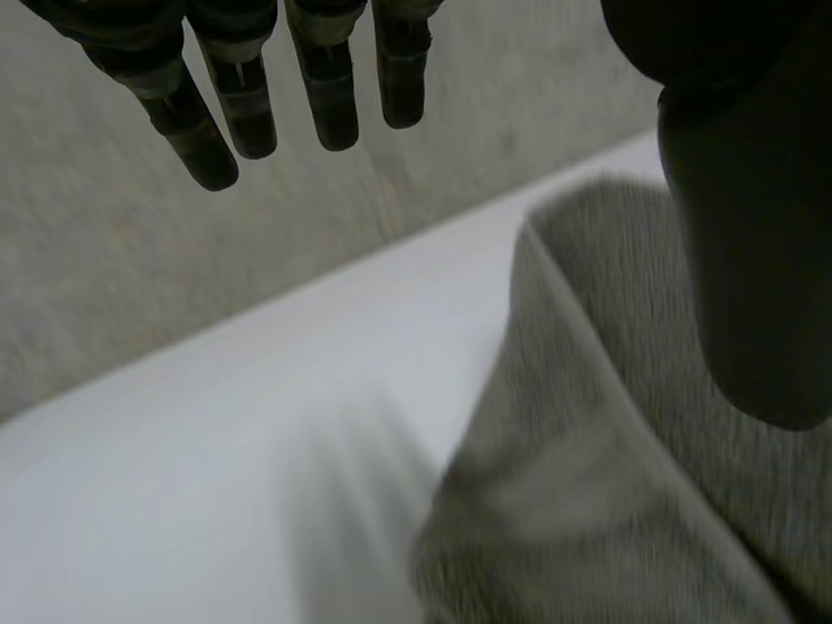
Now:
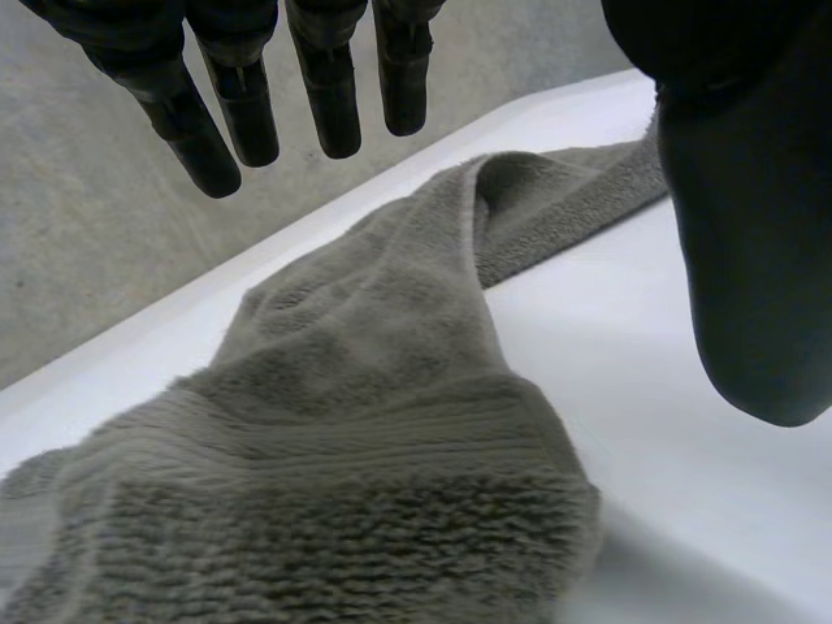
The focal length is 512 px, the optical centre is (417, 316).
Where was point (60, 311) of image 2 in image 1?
[250, 267]
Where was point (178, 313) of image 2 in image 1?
[369, 299]
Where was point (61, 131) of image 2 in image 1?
[281, 88]
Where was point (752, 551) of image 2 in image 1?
out of view
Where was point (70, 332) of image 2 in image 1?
[255, 287]
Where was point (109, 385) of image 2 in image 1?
[313, 377]
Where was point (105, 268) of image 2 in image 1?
[296, 230]
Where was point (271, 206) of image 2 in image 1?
[460, 184]
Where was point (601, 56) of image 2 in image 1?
out of view
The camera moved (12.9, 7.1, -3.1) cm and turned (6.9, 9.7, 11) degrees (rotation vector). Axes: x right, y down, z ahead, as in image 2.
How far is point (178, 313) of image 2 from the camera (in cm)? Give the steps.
Same point in image 1: (369, 299)
Lens distortion: small
Without the rotation = (369, 299) rotated by (-6.9, -9.7, -11) degrees = (283, 379)
Disparity in x = 283 − 178 = 105 px
Pixels from centre = 283 − 417 = -134 px
Depth = (focal length × move right − pixels from centre × move ahead) / disparity = (512 × 12.9 − (-134) × (-3.1)) / 105 = (6604.8 − 415.4) / 105 = 6189.4 / 105 = 58.9 cm
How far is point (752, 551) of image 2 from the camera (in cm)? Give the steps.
Same point in image 1: out of view, so can't triangulate
Depth by eye ≈ 12.2 cm
